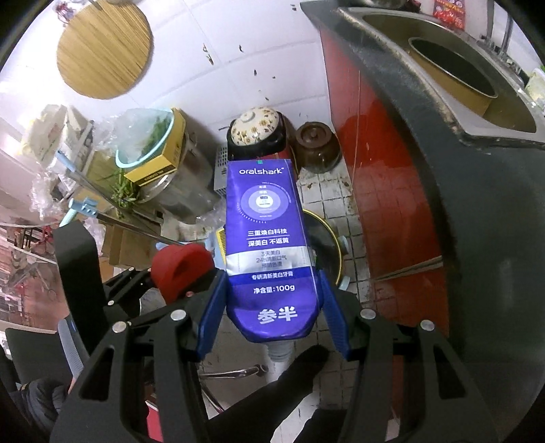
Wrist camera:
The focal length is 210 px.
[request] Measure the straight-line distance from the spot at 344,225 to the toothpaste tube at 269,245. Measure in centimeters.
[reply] Measured point to point, the spot at 344,225 and the toothpaste tube at 269,245 are 84.8cm apart.
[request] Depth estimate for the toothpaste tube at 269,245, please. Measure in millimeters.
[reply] From the viewpoint of this photo, the toothpaste tube at 269,245 is 115mm away.
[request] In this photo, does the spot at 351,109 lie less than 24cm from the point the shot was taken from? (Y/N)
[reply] N.
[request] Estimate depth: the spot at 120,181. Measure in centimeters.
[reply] Along the camera's viewing axis, the spot at 120,181 is 73.2cm out.
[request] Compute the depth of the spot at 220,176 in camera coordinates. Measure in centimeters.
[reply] Seen from the camera, the spot at 220,176 lies at a depth of 99.1cm.
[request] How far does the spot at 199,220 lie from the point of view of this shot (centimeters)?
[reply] The estimated depth of the spot at 199,220 from the camera is 101.9cm.
